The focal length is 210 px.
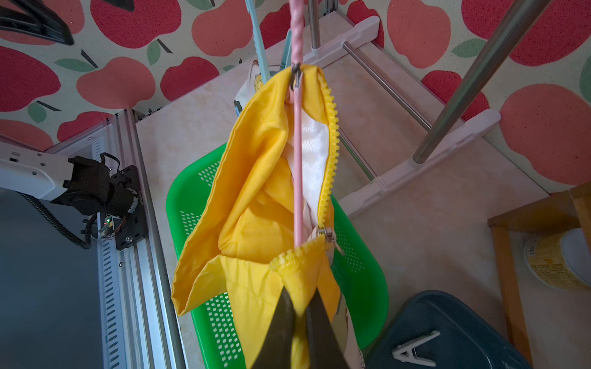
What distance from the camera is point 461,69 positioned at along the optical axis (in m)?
0.440

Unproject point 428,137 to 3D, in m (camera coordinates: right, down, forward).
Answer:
(0.204, -0.058, 0.322)

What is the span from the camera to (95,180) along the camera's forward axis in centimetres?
40.8

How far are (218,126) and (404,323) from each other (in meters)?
0.569

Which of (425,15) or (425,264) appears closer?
(425,264)

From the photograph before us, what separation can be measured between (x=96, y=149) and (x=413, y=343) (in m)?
0.872

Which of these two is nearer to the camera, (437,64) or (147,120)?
(437,64)

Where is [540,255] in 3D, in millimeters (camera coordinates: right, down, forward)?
(363, 109, 309)

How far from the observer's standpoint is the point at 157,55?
0.579m

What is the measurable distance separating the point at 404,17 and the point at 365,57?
0.372 feet

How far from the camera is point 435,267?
0.363 meters

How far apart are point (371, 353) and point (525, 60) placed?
0.514 m

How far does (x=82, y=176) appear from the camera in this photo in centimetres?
38.8

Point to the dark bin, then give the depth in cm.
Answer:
(463, 319), 30.8 cm

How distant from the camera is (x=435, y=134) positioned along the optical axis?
1.005 ft

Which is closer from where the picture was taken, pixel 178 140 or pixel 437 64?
pixel 437 64

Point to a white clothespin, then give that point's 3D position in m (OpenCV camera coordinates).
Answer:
(403, 353), at (0.168, 0.259, 0.326)

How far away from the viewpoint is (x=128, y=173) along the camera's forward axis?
21.11 inches

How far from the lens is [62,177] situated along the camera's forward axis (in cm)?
35.3
